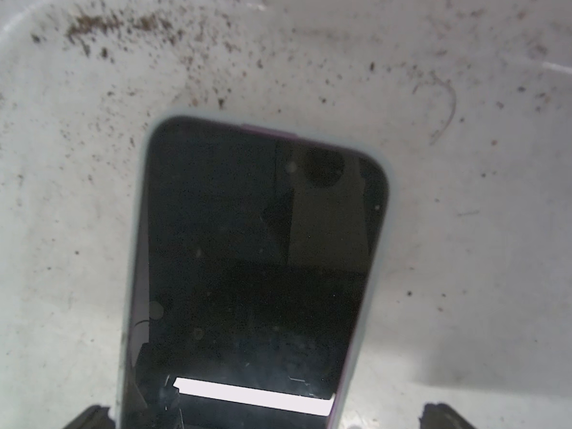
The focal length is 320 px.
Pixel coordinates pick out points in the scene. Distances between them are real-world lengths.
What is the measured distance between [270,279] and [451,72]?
0.243 ft

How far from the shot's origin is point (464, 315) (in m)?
0.10

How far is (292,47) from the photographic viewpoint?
0.299ft

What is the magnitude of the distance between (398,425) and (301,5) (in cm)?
12.4

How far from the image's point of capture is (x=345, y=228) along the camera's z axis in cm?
9.7

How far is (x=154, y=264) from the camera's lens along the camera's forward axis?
104 millimetres

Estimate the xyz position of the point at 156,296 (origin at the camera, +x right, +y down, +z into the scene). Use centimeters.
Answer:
(-4.4, 2.6, 10.6)

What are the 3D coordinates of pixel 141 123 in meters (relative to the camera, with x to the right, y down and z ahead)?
(-0.044, -0.026, 0.097)

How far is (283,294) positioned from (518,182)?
0.07 metres

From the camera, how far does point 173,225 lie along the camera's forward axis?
3.97 inches

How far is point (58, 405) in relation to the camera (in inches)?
4.61

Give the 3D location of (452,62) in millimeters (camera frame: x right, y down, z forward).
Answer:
(44, -38, 89)

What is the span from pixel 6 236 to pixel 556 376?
18.2cm

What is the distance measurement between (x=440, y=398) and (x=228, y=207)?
8.8cm

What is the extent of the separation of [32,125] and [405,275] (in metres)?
0.12

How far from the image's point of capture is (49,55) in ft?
0.31

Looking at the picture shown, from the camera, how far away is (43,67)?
9.6 centimetres

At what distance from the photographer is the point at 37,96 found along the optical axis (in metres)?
0.10
